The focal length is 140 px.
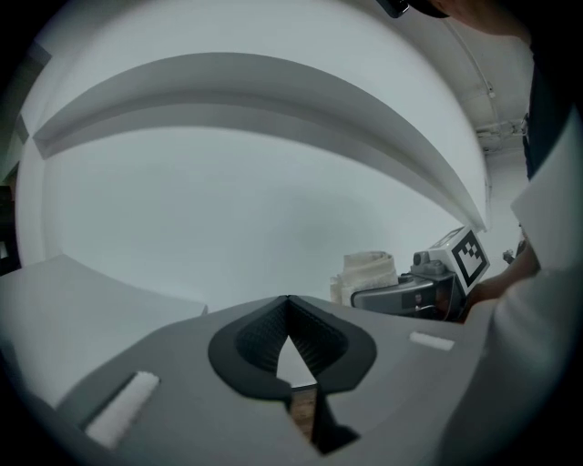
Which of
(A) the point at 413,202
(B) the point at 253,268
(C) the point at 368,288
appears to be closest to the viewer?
(C) the point at 368,288

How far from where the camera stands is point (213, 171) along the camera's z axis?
35.4cm

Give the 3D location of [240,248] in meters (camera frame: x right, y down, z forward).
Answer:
(-0.140, 0.056, 0.406)

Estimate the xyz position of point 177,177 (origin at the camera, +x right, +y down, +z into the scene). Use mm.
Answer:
(-329, -161, 333)

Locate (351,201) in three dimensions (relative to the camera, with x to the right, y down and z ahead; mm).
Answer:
(226, -103, 453)

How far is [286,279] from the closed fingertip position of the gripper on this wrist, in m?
0.356

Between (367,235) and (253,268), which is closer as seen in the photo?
(253,268)

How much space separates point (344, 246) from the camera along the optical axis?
469 mm

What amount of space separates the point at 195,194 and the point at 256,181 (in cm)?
18.5

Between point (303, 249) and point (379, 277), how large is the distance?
307 mm

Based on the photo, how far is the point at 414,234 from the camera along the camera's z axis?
0.559 metres

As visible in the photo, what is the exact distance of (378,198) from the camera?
0.483 m

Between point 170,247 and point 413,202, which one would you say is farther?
point 413,202

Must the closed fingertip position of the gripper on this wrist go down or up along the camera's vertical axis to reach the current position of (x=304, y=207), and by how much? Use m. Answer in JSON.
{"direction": "up", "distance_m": 0.127}

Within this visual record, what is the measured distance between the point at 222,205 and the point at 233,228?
76mm

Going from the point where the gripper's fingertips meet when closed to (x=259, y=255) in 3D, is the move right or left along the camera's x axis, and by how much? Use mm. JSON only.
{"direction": "left", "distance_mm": 94}

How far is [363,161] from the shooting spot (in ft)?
1.480

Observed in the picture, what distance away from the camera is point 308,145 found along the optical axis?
1.305ft

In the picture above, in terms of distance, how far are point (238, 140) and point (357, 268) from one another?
439mm

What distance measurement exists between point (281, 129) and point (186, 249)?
0.481 m

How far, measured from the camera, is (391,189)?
0.499 m

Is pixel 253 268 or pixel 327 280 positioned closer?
pixel 253 268

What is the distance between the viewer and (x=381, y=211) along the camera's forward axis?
490mm

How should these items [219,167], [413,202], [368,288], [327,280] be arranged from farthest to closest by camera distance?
[413,202], [327,280], [219,167], [368,288]

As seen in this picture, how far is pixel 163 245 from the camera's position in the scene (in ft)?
1.161

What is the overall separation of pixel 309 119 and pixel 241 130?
225 mm

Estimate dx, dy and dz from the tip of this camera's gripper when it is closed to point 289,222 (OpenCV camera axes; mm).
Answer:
(-1, -78, 311)
